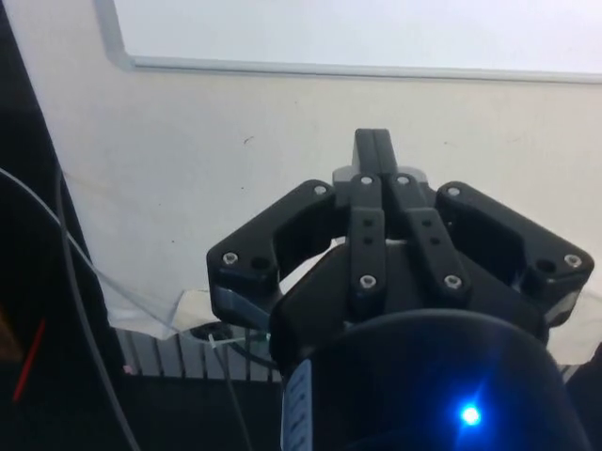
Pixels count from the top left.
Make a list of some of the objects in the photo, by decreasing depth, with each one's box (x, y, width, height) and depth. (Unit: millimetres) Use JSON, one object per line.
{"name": "red stick", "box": [12, 318, 33, 85], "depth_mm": 1091}
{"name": "whiteboard", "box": [97, 0, 505, 82], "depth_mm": 538}

